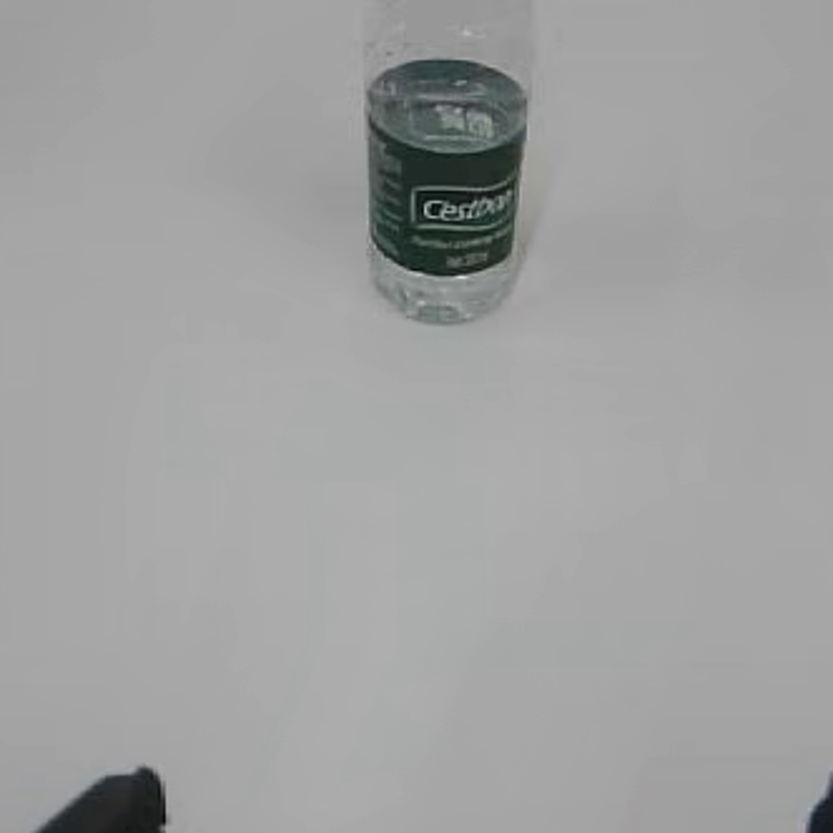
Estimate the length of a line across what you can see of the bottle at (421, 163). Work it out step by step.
Actual size ≈ 5.7 cm
Edges: (367, 163), (523, 163)
Size in pixels = 523 - 367 = 156 px
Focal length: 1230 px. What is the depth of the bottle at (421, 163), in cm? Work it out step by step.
Distance = focal length × actual size / size in pixels = 1230 × 5.7 / 156 = 44.9 cm
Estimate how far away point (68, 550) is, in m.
0.416
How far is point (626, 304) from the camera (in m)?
0.507
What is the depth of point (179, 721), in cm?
37.9
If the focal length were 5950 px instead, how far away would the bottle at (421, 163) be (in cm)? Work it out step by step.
Distance = focal length × actual size / size in pixels = 5950 × 5.7 / 156 = 217.4 cm
